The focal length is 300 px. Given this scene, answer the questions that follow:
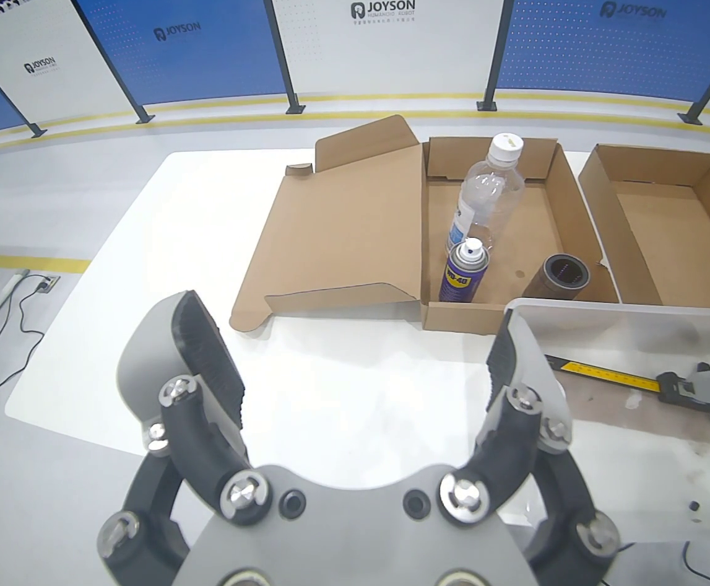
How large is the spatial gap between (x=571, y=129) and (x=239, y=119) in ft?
7.875

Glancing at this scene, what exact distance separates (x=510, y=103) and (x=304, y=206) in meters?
2.303

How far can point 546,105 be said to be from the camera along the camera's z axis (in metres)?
2.009

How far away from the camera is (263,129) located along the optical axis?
7.288 ft

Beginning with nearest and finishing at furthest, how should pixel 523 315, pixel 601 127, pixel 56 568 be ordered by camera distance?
pixel 523 315 → pixel 56 568 → pixel 601 127

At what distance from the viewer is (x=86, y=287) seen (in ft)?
1.614

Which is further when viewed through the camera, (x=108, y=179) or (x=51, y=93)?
(x=51, y=93)

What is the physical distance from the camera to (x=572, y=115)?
6.315ft

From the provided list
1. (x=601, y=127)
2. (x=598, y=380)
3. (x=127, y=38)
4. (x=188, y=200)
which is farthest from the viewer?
(x=127, y=38)

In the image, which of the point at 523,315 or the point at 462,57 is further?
the point at 462,57

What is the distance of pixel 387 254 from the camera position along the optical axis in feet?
1.271

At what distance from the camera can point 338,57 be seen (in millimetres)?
2034

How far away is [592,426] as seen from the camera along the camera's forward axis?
309mm

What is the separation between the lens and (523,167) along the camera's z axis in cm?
48.9

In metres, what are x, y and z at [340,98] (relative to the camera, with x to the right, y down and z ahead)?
(-0.110, -1.519, 2.275)

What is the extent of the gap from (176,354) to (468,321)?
0.325 m

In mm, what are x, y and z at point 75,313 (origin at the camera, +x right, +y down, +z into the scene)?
(-463, 34, 465)

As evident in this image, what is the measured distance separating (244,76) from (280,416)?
2.711 meters

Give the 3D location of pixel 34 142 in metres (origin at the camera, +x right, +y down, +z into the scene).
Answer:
(-3.273, -1.544, 2.742)

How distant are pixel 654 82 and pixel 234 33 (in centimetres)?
288.2

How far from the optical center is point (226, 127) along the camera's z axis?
90.75 inches

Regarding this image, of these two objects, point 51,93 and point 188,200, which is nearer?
point 188,200

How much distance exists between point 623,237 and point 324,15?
2320 mm
